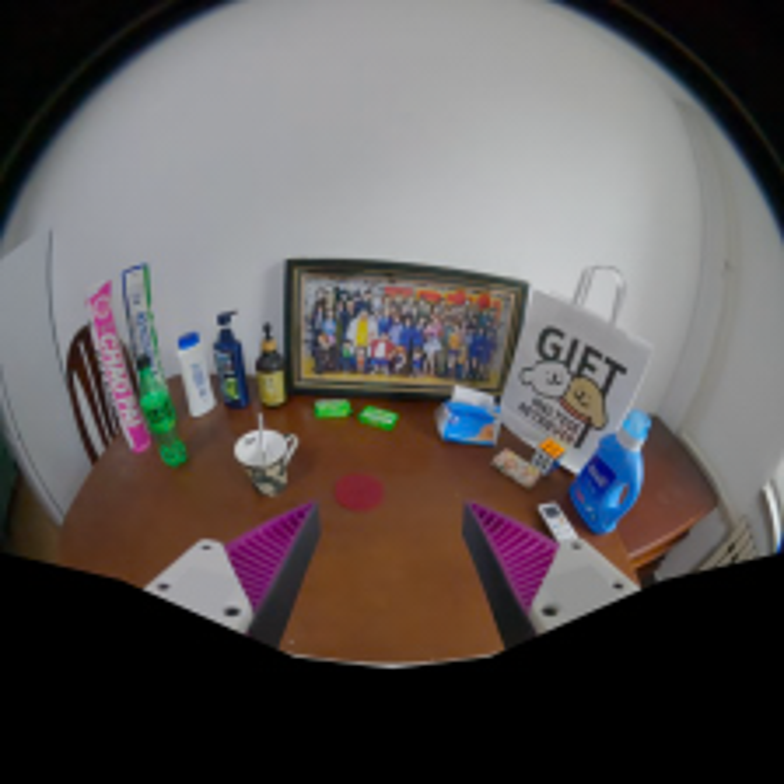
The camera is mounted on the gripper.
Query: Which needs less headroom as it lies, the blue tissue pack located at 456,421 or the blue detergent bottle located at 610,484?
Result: the blue tissue pack
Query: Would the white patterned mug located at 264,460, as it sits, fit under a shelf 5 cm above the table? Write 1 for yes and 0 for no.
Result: 0
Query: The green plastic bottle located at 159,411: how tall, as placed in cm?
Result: 23.6 cm
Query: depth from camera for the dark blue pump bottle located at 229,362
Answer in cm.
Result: 64.0 cm
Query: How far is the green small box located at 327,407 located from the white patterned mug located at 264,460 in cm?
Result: 23.4 cm
